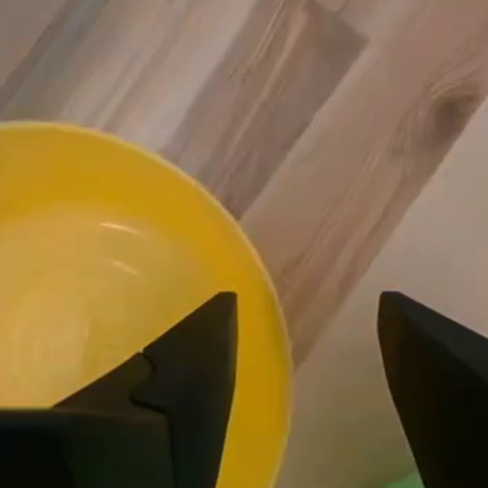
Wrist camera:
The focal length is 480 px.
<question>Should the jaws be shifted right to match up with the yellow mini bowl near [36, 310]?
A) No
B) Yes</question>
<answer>A</answer>
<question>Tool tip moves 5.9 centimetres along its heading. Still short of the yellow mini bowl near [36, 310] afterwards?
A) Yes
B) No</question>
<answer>B</answer>
